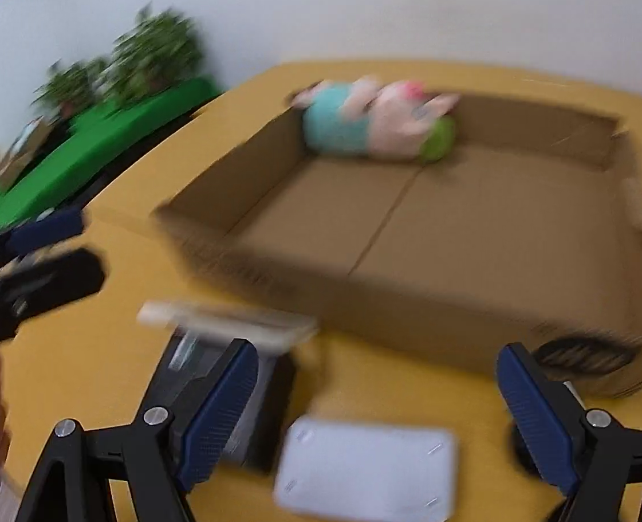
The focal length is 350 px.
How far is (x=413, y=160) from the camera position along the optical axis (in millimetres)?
437

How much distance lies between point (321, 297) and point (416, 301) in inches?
2.95

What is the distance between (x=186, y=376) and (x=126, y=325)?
165 millimetres

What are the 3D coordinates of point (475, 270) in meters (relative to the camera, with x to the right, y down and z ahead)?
(0.137, 0.009, 0.294)

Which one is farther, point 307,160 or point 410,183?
point 307,160

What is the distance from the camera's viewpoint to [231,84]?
1203 millimetres

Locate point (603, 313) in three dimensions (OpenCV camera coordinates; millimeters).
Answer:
(236, 49, 225)

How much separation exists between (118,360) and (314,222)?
0.264 m

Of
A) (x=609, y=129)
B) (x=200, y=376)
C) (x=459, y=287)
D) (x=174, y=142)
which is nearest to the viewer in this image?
(x=200, y=376)

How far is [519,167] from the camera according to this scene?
386 mm

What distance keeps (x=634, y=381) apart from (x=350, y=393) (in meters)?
0.208

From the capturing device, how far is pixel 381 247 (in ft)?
1.114

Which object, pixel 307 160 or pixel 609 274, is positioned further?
pixel 307 160

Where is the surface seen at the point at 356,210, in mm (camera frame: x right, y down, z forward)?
(39, -56, 388)

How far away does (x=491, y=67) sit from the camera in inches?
28.50

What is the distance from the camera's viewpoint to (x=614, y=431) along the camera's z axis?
0.054 metres

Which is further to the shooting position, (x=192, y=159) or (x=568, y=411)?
(x=192, y=159)

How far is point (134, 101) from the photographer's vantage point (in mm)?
1160

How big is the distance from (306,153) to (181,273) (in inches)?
9.53

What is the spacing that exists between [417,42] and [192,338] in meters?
0.906

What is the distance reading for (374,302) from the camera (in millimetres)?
223

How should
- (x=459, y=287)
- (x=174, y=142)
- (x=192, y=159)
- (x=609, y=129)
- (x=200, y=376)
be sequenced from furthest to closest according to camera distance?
(x=174, y=142) → (x=192, y=159) → (x=609, y=129) → (x=459, y=287) → (x=200, y=376)

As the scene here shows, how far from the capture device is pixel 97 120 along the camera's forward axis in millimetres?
1207
